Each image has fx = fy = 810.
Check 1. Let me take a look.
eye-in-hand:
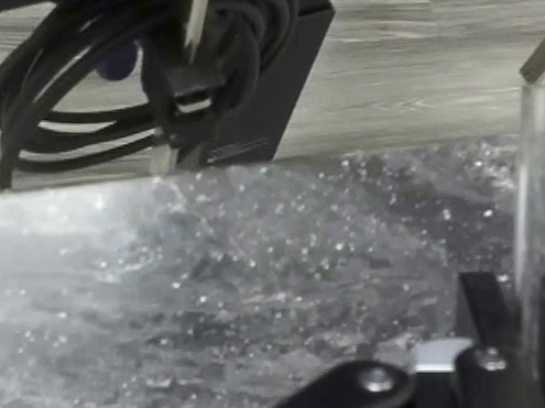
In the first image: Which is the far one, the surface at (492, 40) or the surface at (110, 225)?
the surface at (492, 40)
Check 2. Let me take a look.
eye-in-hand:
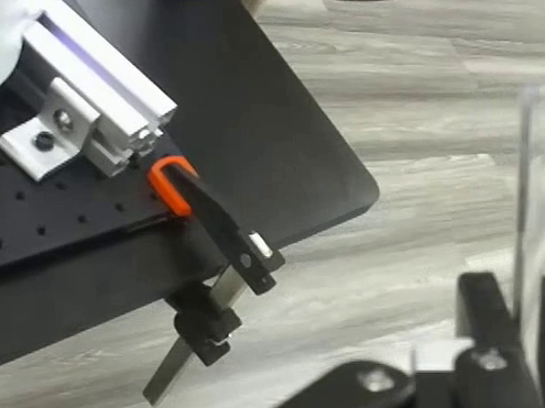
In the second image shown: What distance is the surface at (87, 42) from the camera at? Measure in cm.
52.5 centimeters
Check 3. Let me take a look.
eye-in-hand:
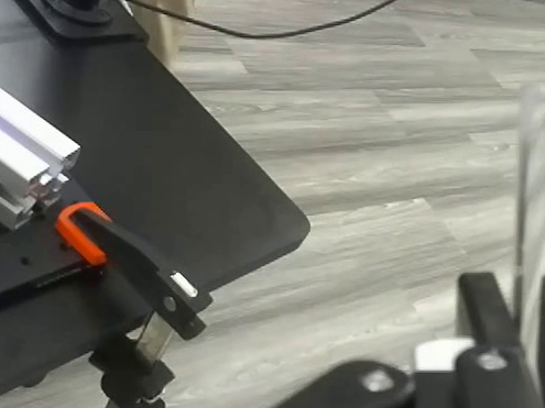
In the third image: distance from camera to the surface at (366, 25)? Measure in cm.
287.9 centimeters
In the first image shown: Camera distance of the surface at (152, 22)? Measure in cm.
32.8 centimeters
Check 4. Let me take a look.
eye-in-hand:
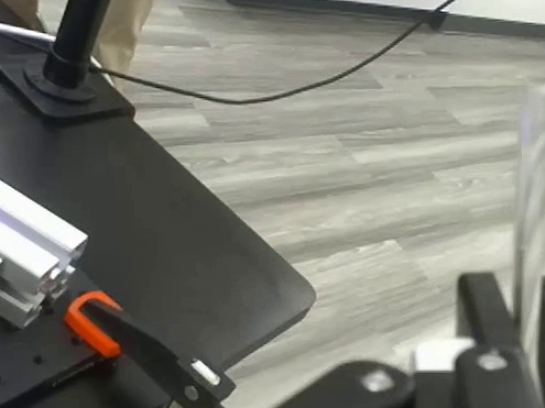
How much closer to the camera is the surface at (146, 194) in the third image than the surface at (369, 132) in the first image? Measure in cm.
74.3 centimeters
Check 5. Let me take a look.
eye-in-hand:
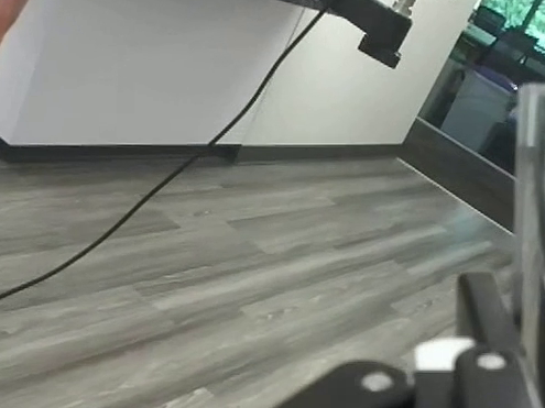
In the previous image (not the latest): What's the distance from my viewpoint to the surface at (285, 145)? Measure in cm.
243.1 centimeters
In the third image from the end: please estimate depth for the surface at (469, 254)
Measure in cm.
216.0 centimeters
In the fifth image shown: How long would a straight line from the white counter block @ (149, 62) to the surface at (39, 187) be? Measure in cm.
60.8 centimeters
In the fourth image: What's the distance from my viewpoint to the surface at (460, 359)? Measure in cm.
12.5 centimeters
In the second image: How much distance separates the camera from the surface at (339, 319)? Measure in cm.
167.2 centimeters
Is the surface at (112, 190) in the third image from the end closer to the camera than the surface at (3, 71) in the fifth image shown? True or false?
true
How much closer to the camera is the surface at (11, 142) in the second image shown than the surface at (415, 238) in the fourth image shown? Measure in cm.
180.7 centimeters
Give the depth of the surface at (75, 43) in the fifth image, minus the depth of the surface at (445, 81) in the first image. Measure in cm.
141.6 centimeters
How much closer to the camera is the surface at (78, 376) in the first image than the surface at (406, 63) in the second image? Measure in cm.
211.0 centimeters
